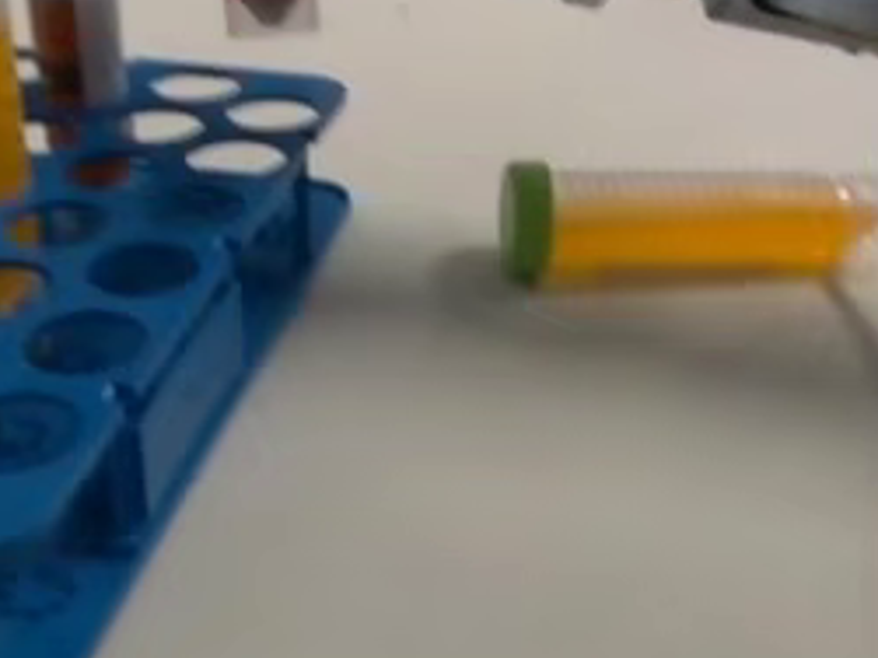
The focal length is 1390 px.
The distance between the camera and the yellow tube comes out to 405 millimetres.
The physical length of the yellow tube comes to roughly 108 millimetres.
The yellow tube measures 33 millimetres across.
